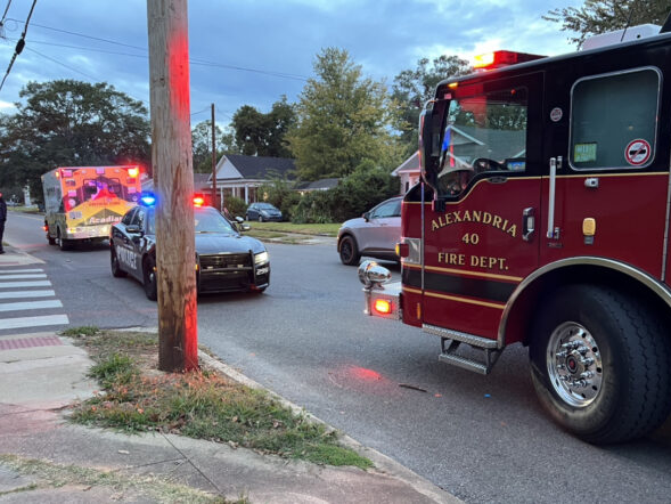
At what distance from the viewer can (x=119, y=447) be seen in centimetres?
345

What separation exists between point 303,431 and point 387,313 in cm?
190

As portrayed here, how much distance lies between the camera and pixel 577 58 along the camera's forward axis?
12.6ft

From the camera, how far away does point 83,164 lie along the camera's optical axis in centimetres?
6482

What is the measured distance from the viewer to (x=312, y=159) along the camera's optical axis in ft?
148

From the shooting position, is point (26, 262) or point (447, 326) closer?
point (447, 326)

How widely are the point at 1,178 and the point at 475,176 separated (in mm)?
72901

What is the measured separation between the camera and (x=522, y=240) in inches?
163

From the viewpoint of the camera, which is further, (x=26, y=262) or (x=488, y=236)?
(x=26, y=262)

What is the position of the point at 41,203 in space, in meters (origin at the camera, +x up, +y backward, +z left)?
(6.51, -74.86, 39.51)

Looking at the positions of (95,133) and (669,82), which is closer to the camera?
(669,82)

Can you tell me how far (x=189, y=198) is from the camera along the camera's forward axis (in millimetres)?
4655

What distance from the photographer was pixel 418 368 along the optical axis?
5.60m

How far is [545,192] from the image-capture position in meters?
4.00

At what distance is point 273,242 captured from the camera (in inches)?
888

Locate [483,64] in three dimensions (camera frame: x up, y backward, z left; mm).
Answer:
(1509, -4562, -1191)

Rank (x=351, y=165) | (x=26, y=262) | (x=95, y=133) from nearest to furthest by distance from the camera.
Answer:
(x=26, y=262) → (x=351, y=165) → (x=95, y=133)

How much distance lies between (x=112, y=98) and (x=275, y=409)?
71273 mm

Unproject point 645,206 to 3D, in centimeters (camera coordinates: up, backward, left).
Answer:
(27, -346, -188)

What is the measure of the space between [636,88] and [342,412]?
10.1ft

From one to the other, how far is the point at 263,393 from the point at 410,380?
4.98 feet

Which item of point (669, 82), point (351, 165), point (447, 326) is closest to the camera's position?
point (669, 82)

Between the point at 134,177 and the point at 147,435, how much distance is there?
673 inches
